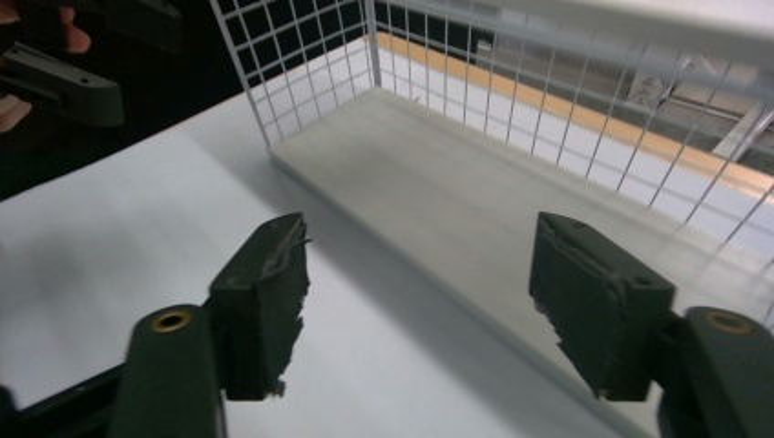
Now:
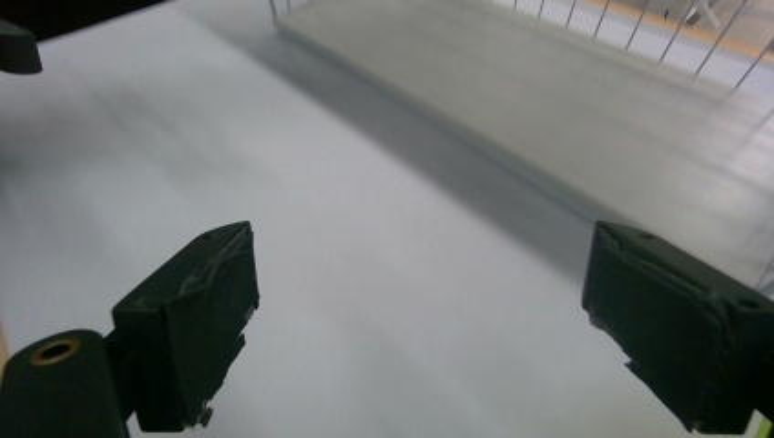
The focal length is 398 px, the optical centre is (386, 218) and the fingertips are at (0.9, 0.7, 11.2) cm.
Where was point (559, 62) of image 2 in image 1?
[498, 184]
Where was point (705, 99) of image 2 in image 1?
[622, 220]
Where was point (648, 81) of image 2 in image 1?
[573, 198]
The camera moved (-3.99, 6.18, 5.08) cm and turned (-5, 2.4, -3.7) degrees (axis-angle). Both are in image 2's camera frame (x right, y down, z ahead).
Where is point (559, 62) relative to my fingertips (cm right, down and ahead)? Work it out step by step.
Match in image 1: (498, 184)
Lens distortion: small
Corrected for the turn = (498, 184) rotated by (5, -2.4, 3.7) degrees = (484, 156)
Disparity in y = 156 − 62 = 94 px
Pixels from centre = 156 − 218 = -62 px
Depth = (focal length × move down − pixels from centre × move ahead) / disparity = (398 × 6.18 − (-62) × 5.08) / 94 = (2459.64 − (-314.96)) / 94 = 2774.6 / 94 = 29.5 cm
Right of the camera ≈ 13.0 cm
Down from the camera ≈ -11.7 cm
From the fingertips = (right, down, depth) − fingertips = (13.0, -11.7, 29.5) − (0.9, 0.7, 11.2) = (12.1, -12.4, 18.3) cm
Is that point where the fingertips would close? no
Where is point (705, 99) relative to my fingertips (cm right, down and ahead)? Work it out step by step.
Match in image 1: (622, 220)
Lens distortion: small
Corrected for the turn = (622, 220) rotated by (5, -2.4, 3.7) degrees = (601, 200)
Disparity in x = 601 − 705 = -104 px
Pixels from centre = 601 − 386 = 215 px
Depth = (focal length × move right − pixels from centre × move ahead) / disparity = (398 × (-3.99) − 215 × 5.08) / (-104) = (-1588.02 − 1092.2) / (-104) = -2680.22 / (-104) = 25.8 cm
Right of the camera ≈ 20.9 cm
Down from the camera ≈ -7.8 cm
From the fingertips = (right, down, depth) − fingertips = (20.9, -7.8, 25.8) − (0.9, 0.7, 11.2) = (20.0, -8.5, 14.6) cm
Is that point where the fingertips would close? no
